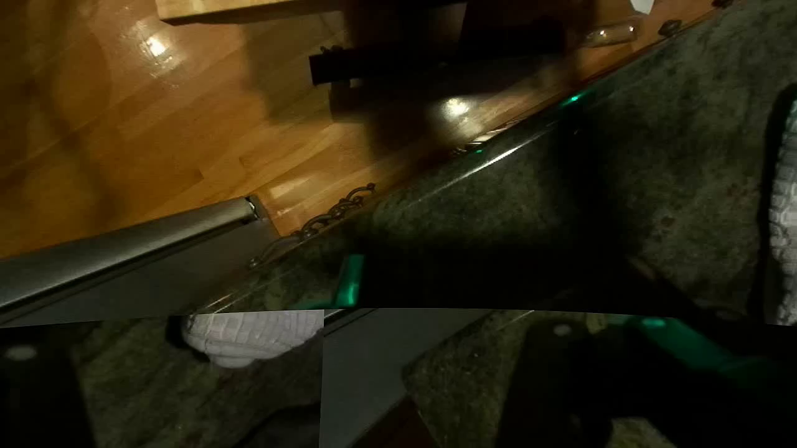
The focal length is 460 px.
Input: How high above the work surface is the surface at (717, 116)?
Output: Its height is 0 millimeters.
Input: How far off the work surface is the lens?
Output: The camera is at 390 millimeters.
